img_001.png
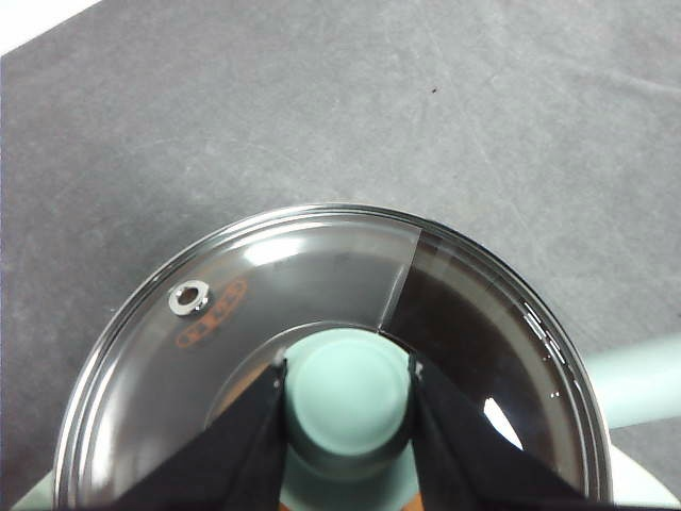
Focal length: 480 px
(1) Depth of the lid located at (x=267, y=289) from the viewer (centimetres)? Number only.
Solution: 16.9
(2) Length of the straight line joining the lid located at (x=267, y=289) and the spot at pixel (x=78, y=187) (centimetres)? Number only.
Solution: 24.4
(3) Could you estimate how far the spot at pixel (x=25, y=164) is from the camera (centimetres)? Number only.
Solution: 34.9
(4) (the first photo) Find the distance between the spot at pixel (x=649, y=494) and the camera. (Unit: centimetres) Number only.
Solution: 22.7
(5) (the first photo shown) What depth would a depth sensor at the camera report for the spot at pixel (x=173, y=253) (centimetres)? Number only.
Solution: 32.4
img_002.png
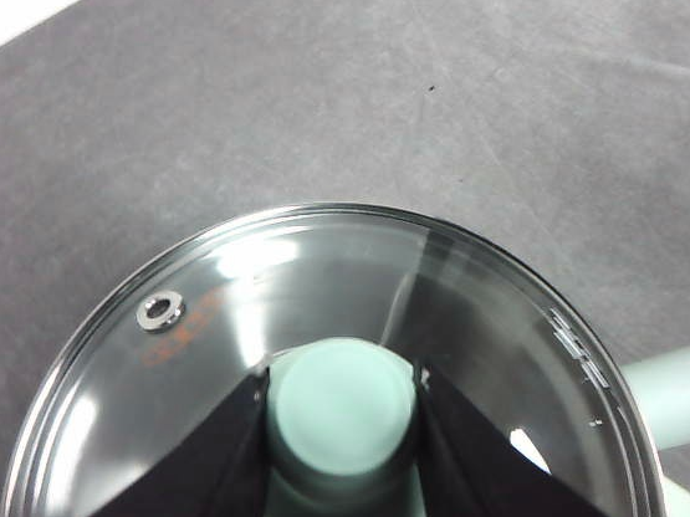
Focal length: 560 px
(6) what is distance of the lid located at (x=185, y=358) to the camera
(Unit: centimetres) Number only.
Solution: 15.9
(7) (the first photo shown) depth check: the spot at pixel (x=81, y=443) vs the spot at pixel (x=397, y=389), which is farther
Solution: spot at pixel (x=81, y=443)
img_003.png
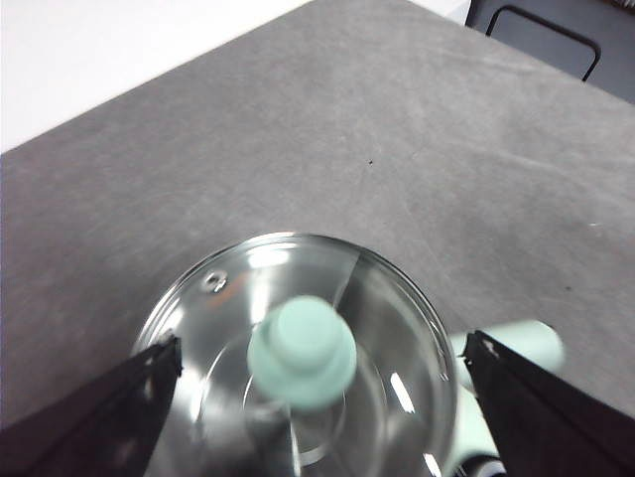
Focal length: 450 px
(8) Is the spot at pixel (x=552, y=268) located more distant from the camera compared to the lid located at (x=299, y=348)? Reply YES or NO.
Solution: YES
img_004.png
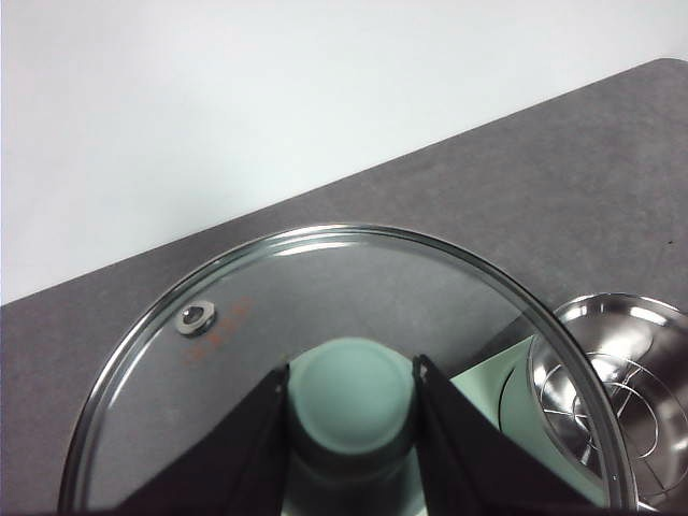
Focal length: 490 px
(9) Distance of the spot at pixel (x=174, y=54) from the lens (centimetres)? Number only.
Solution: 42.6
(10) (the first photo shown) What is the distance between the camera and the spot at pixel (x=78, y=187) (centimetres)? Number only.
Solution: 34.2
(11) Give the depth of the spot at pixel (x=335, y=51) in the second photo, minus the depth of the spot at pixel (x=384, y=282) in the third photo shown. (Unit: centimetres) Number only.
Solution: 19.1
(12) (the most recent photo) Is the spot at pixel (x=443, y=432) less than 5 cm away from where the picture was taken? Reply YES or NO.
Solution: NO
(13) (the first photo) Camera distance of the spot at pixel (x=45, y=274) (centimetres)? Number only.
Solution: 31.1
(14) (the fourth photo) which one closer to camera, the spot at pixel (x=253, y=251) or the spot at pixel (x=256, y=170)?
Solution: spot at pixel (x=253, y=251)
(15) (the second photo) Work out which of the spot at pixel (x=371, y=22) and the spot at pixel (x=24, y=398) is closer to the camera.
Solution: spot at pixel (x=24, y=398)
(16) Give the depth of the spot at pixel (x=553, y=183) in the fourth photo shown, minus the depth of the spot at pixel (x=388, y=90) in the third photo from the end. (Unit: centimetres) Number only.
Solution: 22.8
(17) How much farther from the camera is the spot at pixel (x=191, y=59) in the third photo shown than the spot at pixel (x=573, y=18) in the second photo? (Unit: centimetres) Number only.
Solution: 12.5
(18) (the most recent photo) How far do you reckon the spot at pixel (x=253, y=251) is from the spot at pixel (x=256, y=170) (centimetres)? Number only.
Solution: 41.3
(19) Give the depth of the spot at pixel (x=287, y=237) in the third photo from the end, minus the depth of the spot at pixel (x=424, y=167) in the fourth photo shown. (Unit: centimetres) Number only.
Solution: -49.6
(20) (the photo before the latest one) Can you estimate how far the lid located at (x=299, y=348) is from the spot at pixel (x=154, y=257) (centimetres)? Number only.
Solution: 27.1
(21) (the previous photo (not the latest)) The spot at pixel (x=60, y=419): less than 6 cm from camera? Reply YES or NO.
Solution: NO
